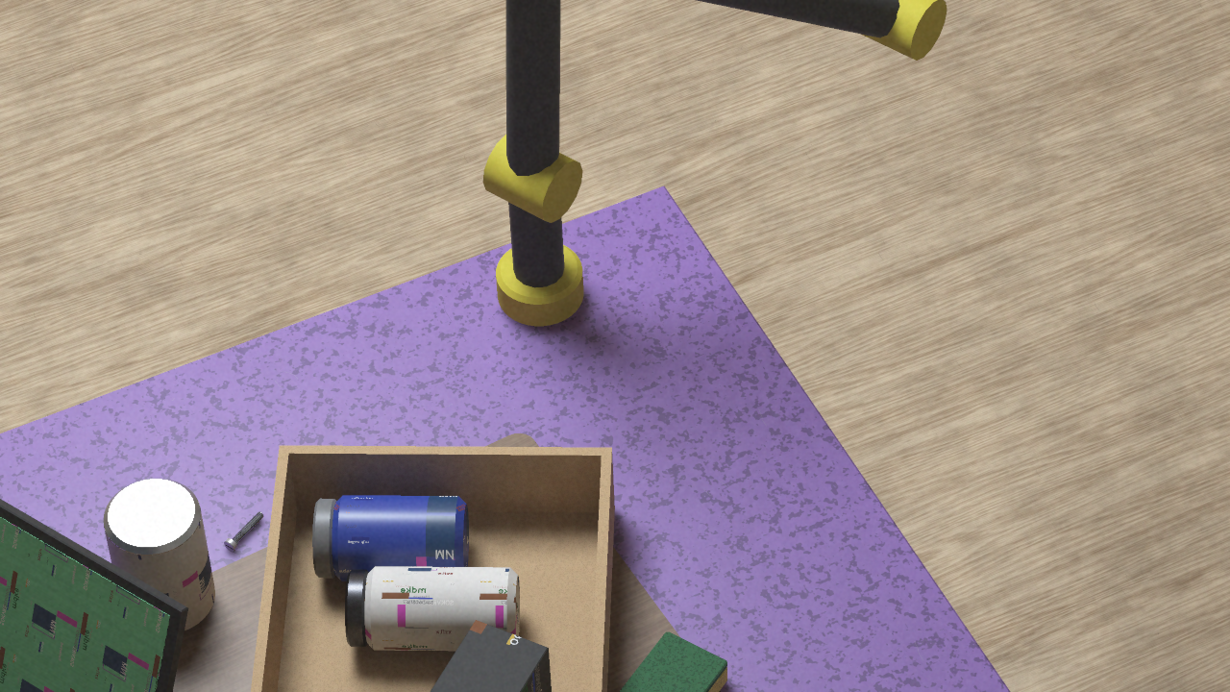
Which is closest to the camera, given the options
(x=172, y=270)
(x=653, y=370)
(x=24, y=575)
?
(x=24, y=575)

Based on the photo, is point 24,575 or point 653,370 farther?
point 653,370

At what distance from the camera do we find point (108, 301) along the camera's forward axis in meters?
4.05

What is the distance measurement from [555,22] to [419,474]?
36.9 centimetres

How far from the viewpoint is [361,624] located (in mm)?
2866

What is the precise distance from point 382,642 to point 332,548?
0.09 m

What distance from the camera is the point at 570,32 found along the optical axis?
4303 millimetres

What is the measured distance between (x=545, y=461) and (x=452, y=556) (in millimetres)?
108

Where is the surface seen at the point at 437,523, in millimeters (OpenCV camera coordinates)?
(-136, 136, 2903)

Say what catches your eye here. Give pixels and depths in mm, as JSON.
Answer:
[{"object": "bolt", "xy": [242, 532], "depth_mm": 2980}, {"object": "jar", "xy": [388, 533], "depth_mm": 2902}]

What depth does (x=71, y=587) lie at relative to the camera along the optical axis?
275.2 centimetres

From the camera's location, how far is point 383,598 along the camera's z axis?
2.86 m

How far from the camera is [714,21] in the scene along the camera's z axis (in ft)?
14.13

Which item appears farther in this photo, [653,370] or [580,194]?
[580,194]

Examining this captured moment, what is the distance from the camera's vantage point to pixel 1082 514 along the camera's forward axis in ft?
12.55

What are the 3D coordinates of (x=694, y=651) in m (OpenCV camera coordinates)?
(0.060, 0.232, 2.871)

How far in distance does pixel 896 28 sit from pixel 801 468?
0.37 metres

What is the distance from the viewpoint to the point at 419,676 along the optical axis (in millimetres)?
2890
